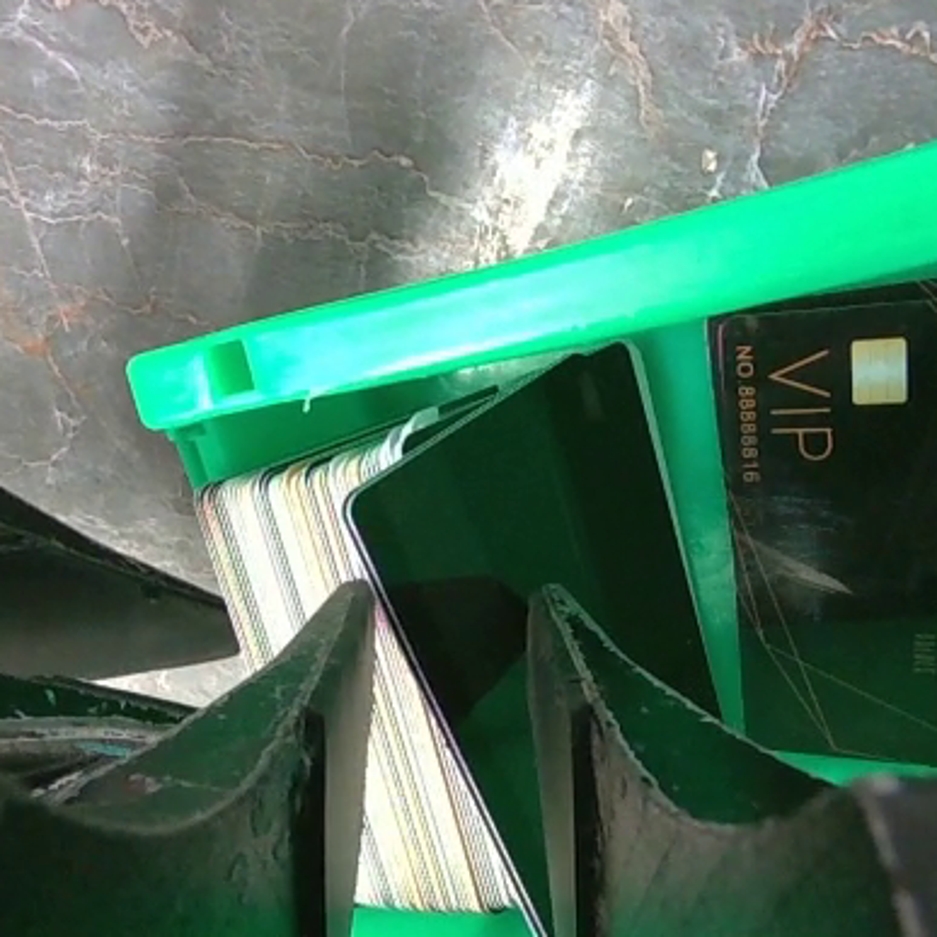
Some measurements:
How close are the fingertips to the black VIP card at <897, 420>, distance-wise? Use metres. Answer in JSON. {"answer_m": 0.078}
